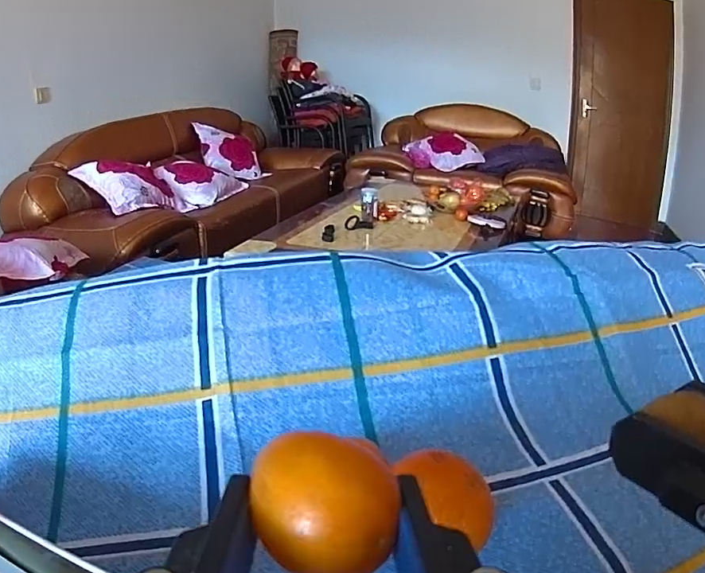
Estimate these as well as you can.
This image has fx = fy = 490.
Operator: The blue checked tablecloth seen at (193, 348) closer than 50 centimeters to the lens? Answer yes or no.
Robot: Yes
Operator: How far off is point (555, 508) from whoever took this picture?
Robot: Around 18.7 centimeters.
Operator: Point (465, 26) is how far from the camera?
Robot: It's about 359.7 centimeters away.
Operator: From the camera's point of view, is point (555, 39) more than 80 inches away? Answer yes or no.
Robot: Yes
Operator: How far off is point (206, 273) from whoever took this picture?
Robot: About 27.2 centimeters from the camera.
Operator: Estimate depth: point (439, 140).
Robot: That's 330.7 centimeters.
